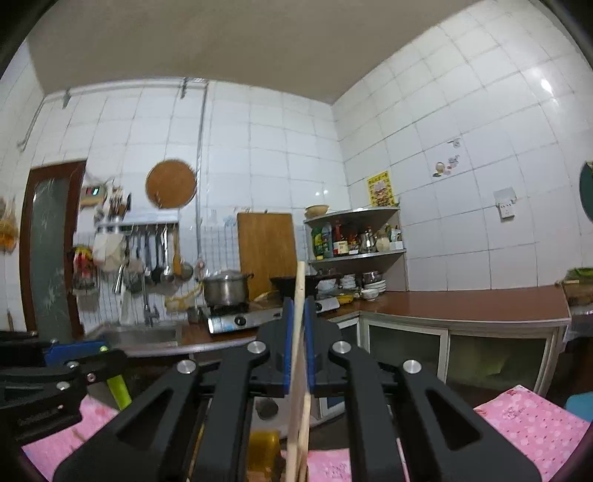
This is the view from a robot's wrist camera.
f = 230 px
closer to camera (point (325, 382) vs point (184, 342)): point (325, 382)
point (446, 169) depth: 122.1 centimeters
camera-nearest of point (153, 312) and point (317, 181): point (153, 312)
camera-to-point (273, 341) distance: 8.5 centimeters
depth at point (448, 256): 126.4 centimeters
est. distance point (446, 169) to point (325, 382): 160.9 centimeters
